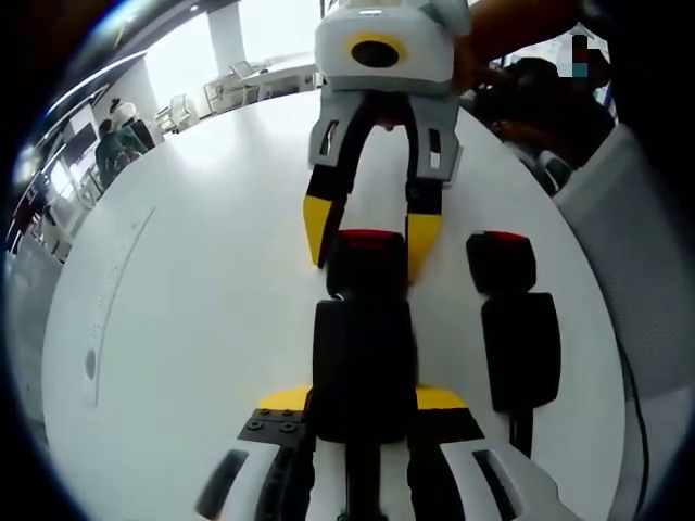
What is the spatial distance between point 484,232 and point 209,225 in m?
0.253

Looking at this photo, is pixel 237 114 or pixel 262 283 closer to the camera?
pixel 262 283

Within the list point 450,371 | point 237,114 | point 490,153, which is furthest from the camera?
point 237,114

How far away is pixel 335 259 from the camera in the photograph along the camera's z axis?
0.473 feet

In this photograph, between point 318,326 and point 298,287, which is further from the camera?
point 298,287

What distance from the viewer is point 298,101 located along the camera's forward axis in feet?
1.344

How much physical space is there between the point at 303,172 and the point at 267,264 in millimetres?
123

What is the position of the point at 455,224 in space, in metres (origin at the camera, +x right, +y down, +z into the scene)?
(0.087, -0.045, 0.186)

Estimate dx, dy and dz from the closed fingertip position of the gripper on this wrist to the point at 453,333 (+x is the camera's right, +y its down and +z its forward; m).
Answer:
(0.060, -0.021, 0.022)

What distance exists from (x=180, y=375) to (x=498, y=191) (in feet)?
1.154

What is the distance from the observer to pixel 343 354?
0.325ft

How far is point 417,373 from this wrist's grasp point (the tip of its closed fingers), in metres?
0.035

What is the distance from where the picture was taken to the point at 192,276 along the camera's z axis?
0.548 feet

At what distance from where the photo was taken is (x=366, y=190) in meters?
0.209

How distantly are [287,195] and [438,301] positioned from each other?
0.555 feet

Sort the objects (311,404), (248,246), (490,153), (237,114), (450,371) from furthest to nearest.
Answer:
1. (237,114)
2. (490,153)
3. (248,246)
4. (450,371)
5. (311,404)

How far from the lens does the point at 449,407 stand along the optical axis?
0.079 m

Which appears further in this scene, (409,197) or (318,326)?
(409,197)

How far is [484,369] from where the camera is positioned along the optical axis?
12.3 cm

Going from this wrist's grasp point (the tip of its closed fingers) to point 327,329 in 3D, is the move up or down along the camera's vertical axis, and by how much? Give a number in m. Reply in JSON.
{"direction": "up", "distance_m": 0.034}

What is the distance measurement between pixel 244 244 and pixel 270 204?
5.1cm

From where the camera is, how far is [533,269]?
13.3 centimetres

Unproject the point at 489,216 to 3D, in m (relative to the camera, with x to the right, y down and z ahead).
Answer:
(0.129, -0.058, 0.192)

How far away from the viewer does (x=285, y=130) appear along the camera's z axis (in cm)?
30.7

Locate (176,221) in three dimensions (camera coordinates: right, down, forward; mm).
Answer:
(-217, -65, 209)

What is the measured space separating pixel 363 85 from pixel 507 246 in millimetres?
147

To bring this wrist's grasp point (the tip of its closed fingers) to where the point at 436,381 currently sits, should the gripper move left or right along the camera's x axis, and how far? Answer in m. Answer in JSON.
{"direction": "right", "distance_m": 0.044}
